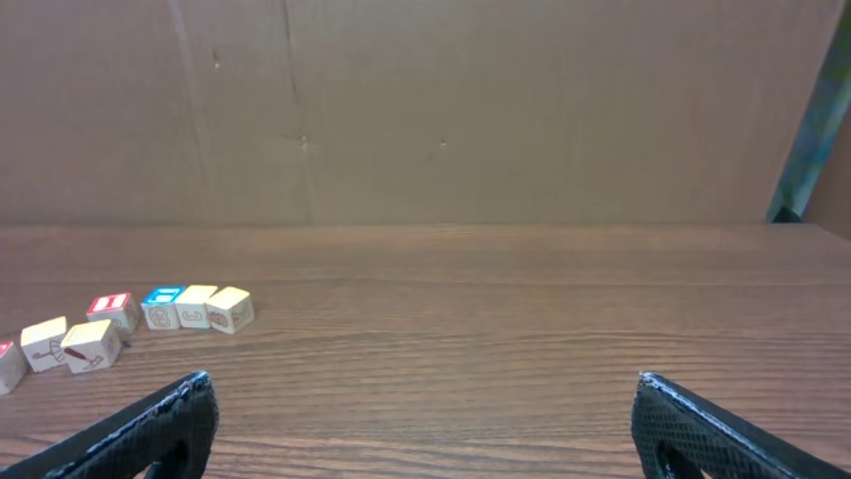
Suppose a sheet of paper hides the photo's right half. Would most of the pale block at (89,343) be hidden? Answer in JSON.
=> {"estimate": "no"}
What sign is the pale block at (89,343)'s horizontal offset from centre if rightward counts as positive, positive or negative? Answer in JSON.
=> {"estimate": "negative"}
